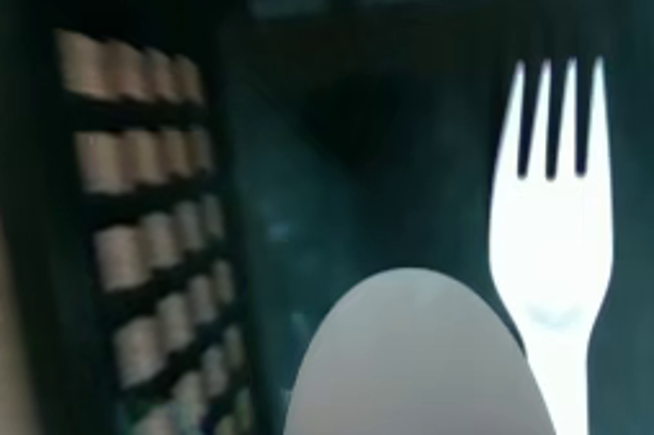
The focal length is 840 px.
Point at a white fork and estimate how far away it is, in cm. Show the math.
Pixel: (552, 212)
Opposite edges: (490, 265), (611, 265)
Size in pixels = 611 - 490 = 121 px
True size: about 2.6 cm
Depth = focal length * true size / size in pixels = 840 * 2.6 / 121 = 18.0 cm
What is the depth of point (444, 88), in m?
0.175
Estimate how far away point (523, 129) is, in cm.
17.6
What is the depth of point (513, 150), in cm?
17.6
